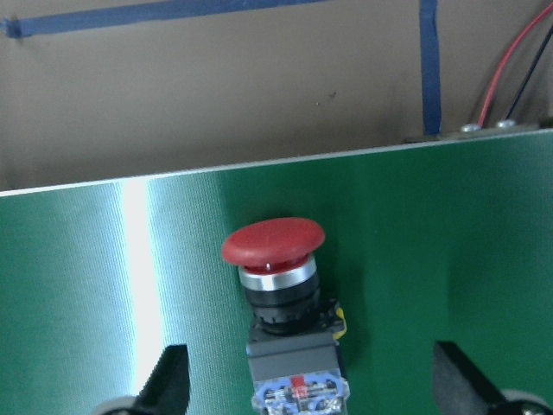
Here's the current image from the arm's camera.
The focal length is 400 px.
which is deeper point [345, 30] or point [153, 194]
point [345, 30]
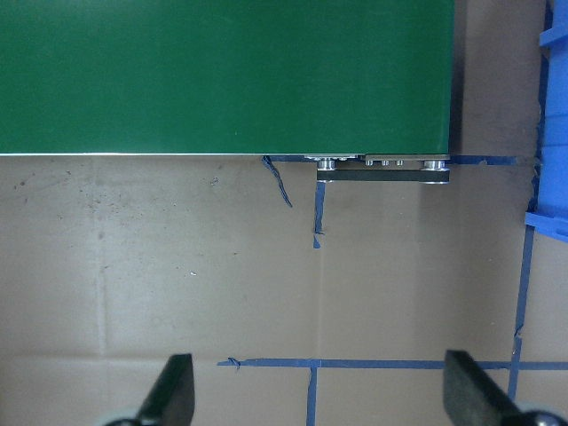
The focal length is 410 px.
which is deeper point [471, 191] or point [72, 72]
point [471, 191]
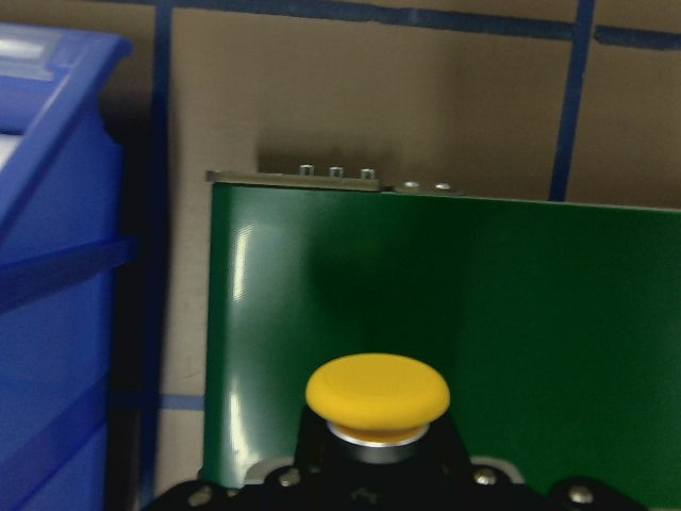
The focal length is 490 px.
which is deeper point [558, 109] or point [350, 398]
point [558, 109]
